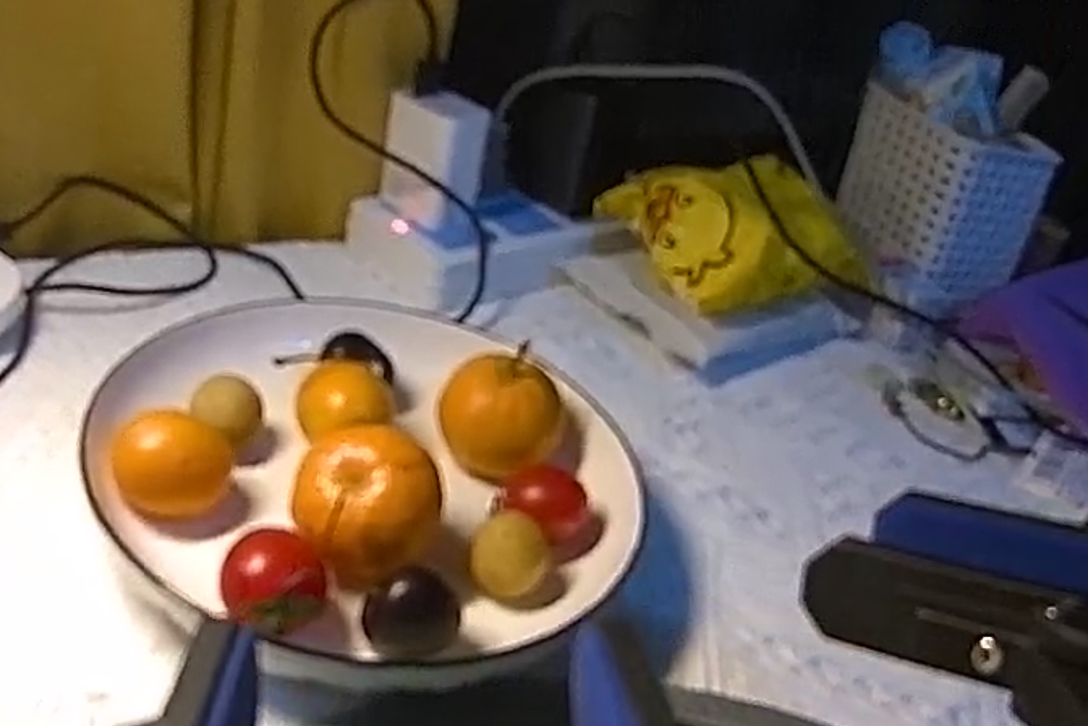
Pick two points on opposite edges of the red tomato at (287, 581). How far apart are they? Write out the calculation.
Actual span ≈ 2.8 cm
Edges: (221, 581), (327, 581)
Span in pixels = 327 - 221 = 106 px
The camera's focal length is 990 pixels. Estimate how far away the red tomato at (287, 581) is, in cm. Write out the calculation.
Depth = focal length × actual span / span in pixels = 990 × 2.8 / 106 = 26.2 cm
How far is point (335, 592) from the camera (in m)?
0.285
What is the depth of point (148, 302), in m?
0.415
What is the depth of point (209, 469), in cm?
29.1
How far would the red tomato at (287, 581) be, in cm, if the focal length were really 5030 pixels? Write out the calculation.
Depth = focal length × actual span / span in pixels = 5030 × 2.8 / 106 = 132.9 cm
